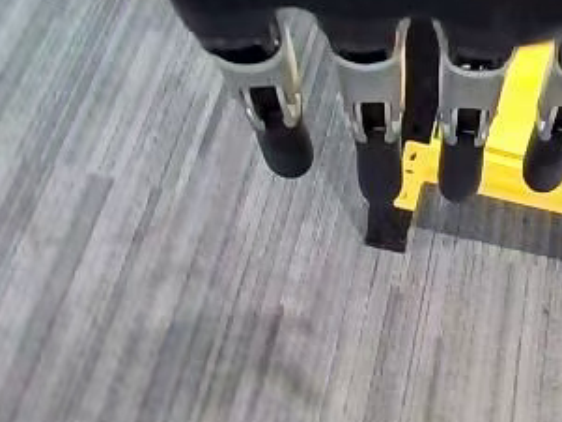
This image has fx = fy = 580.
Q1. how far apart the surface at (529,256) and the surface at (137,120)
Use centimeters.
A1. 48.2

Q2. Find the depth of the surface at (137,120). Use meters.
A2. 0.756

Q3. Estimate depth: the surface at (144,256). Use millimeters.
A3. 673

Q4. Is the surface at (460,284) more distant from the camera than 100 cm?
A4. no

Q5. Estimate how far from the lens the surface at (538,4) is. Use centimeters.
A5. 6.6

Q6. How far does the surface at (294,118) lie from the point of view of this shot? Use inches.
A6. 5.9

